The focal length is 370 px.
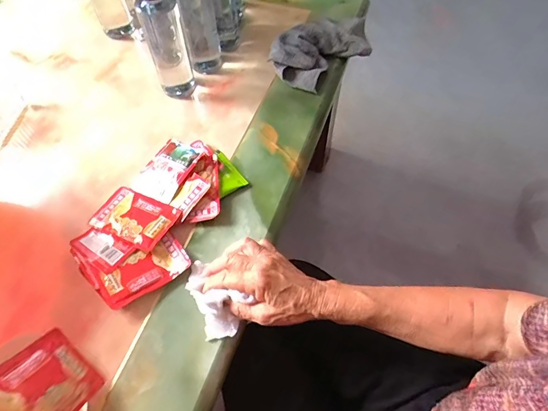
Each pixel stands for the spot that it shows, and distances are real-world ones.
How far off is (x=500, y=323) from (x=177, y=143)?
1.431ft

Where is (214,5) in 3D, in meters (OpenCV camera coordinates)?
(-0.093, -0.314, 0.587)

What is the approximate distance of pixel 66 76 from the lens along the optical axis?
24.95 inches

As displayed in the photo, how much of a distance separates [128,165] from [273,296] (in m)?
0.298

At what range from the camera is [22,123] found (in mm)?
589

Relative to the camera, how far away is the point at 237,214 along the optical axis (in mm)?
495

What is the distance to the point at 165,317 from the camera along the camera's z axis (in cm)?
42.5

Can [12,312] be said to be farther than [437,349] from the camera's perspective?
Yes

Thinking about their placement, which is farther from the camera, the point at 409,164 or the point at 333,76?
the point at 409,164

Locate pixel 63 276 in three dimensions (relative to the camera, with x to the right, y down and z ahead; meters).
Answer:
(-0.257, 0.087, 0.458)

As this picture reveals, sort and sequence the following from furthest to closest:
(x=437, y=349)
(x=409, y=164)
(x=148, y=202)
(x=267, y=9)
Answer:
(x=409, y=164), (x=267, y=9), (x=148, y=202), (x=437, y=349)

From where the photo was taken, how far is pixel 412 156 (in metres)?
1.454

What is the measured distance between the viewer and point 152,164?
0.522 metres

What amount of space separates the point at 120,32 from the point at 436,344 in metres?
0.712

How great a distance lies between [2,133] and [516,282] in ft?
5.737

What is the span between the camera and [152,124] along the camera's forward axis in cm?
58.3

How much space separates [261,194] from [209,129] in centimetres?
14.7

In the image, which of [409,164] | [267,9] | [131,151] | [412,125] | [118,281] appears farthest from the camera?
[409,164]

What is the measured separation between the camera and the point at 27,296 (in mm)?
448

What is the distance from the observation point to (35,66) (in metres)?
0.654

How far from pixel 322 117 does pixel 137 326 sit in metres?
0.406

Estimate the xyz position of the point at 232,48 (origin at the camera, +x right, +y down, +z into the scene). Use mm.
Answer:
(-75, -283, 675)
